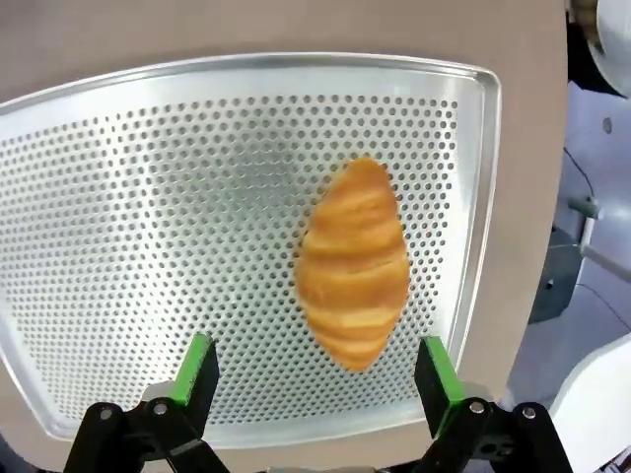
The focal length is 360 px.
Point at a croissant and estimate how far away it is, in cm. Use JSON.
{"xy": [356, 260], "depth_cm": 19.5}
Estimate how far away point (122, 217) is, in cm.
20.6
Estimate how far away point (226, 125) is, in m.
0.20
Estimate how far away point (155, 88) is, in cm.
18.1
